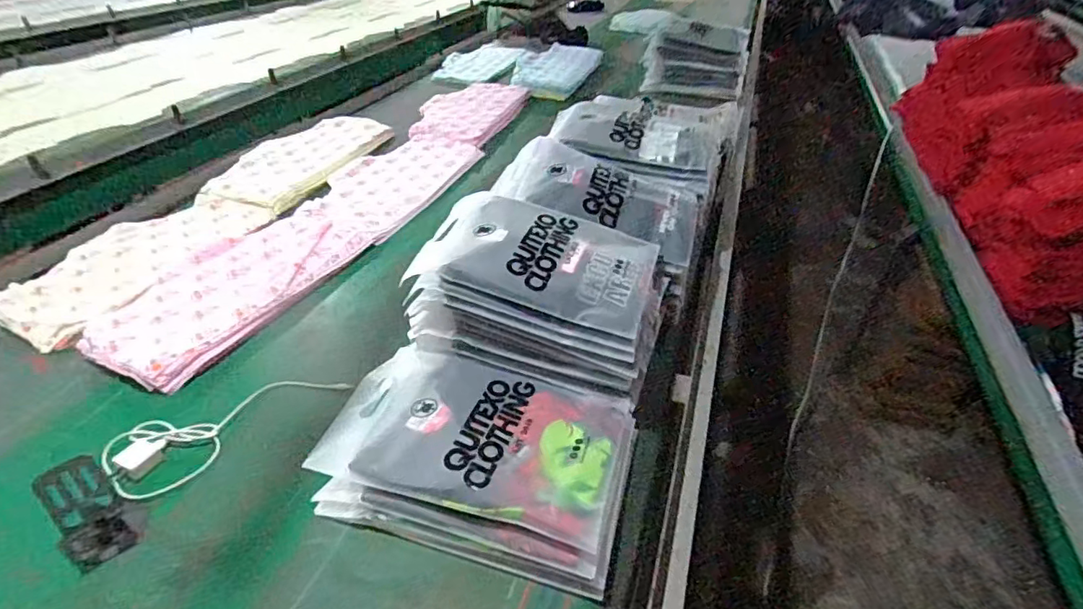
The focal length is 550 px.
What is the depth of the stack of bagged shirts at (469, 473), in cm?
72.5
